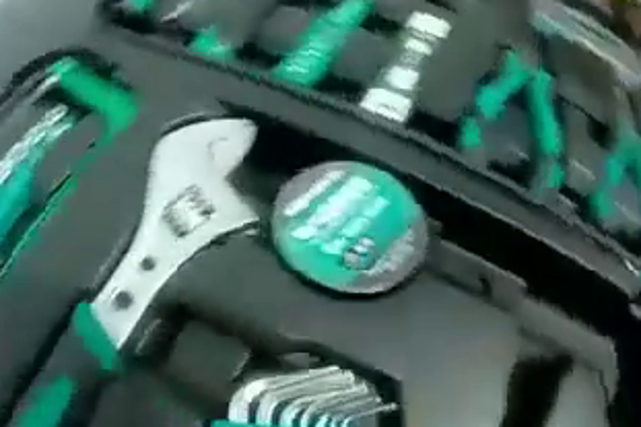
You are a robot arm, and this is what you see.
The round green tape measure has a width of 2.2 inches.
